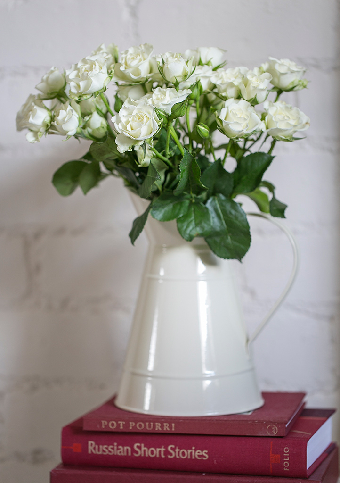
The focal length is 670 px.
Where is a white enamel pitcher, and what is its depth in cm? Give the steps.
Pixel: (191, 331)
Edge pixels: (174, 221), (189, 414)
Size in pixels = sqrt((189 - 174)**2 + (414 - 221)**2) = 194 px
Physical size ~ 18.5 cm
Depth = focal length * physical size / size in pixels = 670 * 18.5 / 194 = 63.9 cm
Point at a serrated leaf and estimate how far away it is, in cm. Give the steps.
Pixel: (228, 228)
Edge pixels: (219, 193), (237, 259)
Size in pixels = sqrt((237 - 219)**2 + (259 - 193)**2) = 68 px
Physical size ~ 6.4 cm
Depth = focal length * physical size / size in pixels = 670 * 6.4 / 68 = 63.1 cm
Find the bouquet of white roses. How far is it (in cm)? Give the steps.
Pixel: (173, 133)
Edge pixels: (28, 99), (272, 157)
Size in pixels = sqrt((272 - 28)**2 + (157 - 99)**2) = 251 px
Physical size ~ 22.9 cm
Depth = focal length * physical size / size in pixels = 670 * 22.9 / 251 = 61.1 cm
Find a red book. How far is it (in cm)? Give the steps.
Pixel: (206, 449)
Edge pixels: (61, 451), (329, 444)
Size in pixels = sqrt((329 - 61)**2 + (451 - 444)**2) = 268 px
Physical size ~ 24.3 cm
Depth = focal length * physical size / size in pixels = 670 * 24.3 / 268 = 60.8 cm
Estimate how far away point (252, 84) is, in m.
0.595
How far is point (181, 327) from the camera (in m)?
0.636
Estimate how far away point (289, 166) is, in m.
0.815
